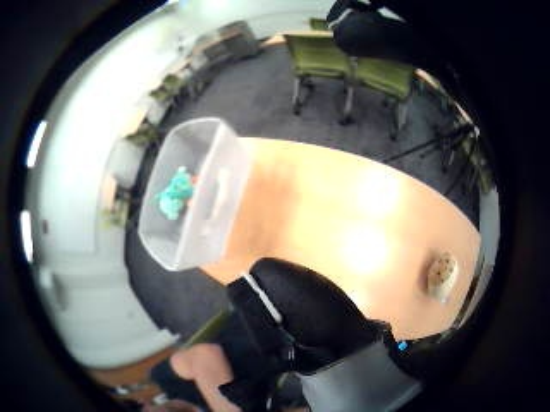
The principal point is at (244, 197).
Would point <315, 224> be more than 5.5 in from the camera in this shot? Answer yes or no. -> yes
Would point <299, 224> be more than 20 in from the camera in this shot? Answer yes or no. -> no
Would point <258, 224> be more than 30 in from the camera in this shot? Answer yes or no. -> no
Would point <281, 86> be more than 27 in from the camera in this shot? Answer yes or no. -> yes
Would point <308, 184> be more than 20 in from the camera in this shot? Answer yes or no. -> no
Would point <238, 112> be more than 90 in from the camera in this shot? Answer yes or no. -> no
